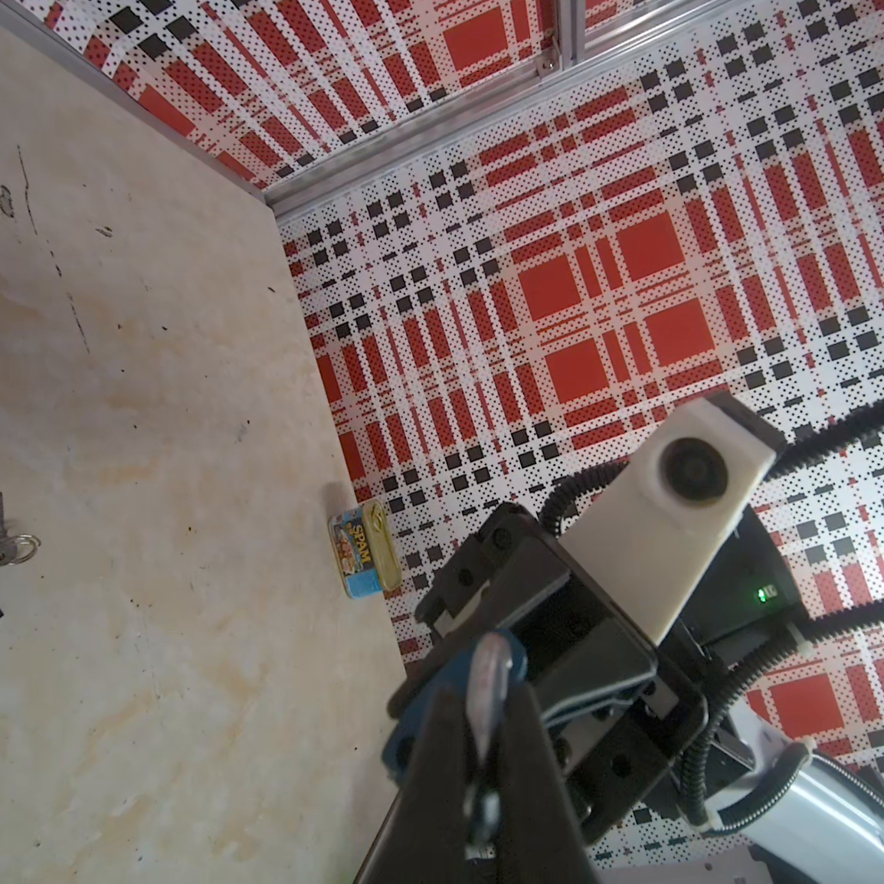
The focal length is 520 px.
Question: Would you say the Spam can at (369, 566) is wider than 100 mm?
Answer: no

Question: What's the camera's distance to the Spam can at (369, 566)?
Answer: I'd say 0.60 m.

